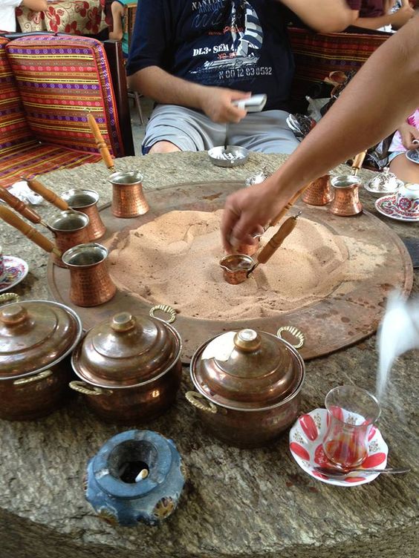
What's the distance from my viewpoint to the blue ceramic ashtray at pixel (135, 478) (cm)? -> 72.9 centimetres
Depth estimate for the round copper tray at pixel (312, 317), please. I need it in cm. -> 96.5 centimetres
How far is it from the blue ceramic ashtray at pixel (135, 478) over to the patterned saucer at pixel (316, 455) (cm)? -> 21.5 centimetres
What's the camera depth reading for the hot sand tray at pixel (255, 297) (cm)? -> 102.3 centimetres
